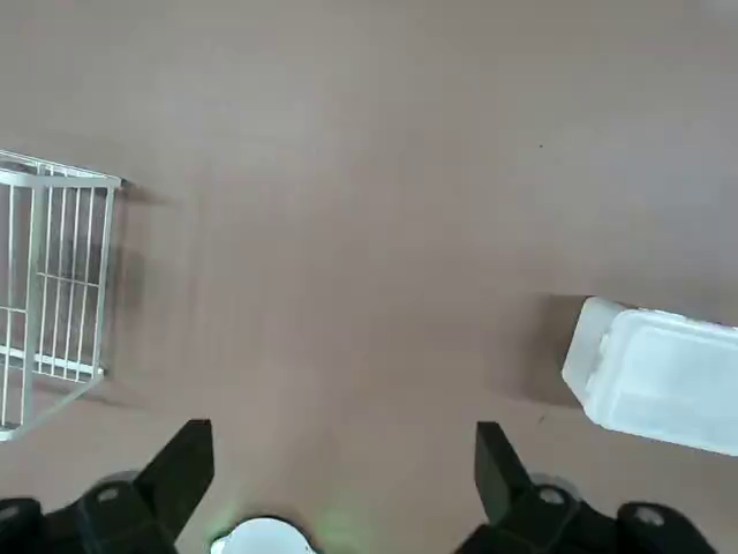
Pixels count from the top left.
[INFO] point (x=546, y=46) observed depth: 569 mm.
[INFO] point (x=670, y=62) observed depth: 566 mm.
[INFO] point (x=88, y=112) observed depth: 612 mm.
